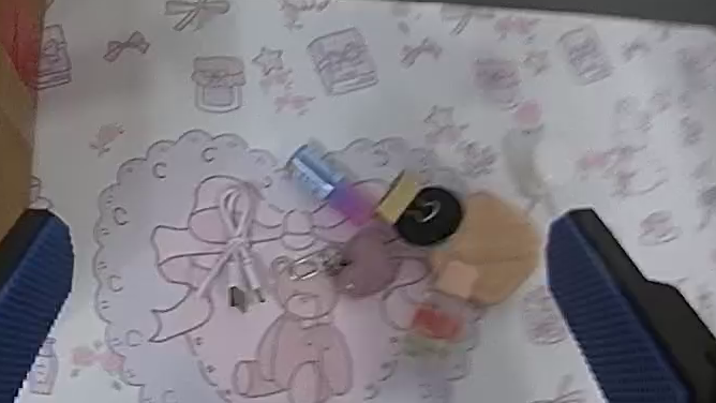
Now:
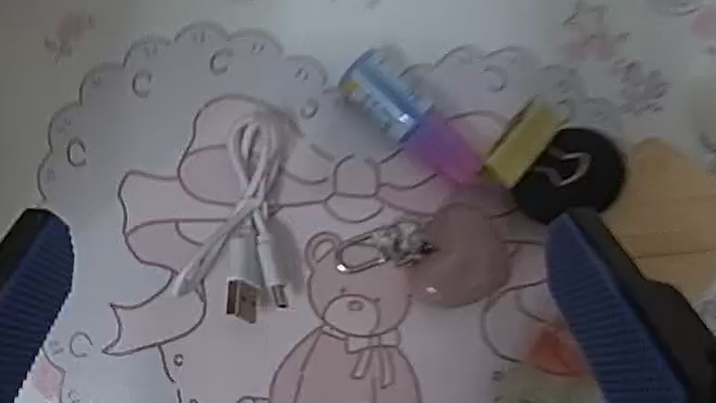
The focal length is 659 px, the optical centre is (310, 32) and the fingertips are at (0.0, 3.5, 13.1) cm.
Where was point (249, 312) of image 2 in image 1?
[241, 307]
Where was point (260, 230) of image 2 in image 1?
[245, 256]
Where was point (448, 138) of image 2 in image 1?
[353, 196]
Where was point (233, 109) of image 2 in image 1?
[219, 184]
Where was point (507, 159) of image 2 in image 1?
[390, 207]
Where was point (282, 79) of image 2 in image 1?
[248, 164]
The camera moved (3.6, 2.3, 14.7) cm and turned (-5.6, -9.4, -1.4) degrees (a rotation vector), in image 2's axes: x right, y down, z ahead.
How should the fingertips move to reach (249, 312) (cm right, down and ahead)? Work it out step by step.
Same point in image 1: (241, 307)
Lens distortion: large, but it mostly cancels out here
With the camera's turn undone = (241, 307) rotated by (5.6, 9.4, 1.4) degrees = (344, 233)
Parallax in x = 344 - 249 = 95 px
Pixels from centre = 344 - 310 = 34 px
Depth = (focal length * move right - pixels from centre * move ahead) / parallax = (659 * 3.6 - 34 * 14.7) / 95 = (2372.4 - 499.8) / 95 = 1872.6 / 95 = 19.7 cm
Right of the camera ~ -2.0 cm
Down from the camera ~ 9.0 cm
Offset = (right, down, depth) - fingertips = (-2.0, 9.0, 19.7) - (0.0, 3.5, 13.1) = (-2.0, 5.5, 6.6) cm
Is that point where the fingertips would close? no
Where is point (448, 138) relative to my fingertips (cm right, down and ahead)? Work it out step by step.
Same point in image 1: (353, 196)
Lens distortion: too large to triangulate
Depth by eye ~ 22.1 cm
Right of the camera = (x - centre x) * depth / focal length = (448 - 310) * 22.1 / 659 = 4.6 cm
Down from the camera = (y - centre y) * depth / focal length = (138 - 32) * 22.1 / 659 = 3.6 cm
Offset = (right, down, depth) - fingertips = (4.6, 3.6, 22.1) - (0.0, 3.5, 13.1) = (4.6, 0.1, 9.0) cm
Is that point where the fingertips would close? no
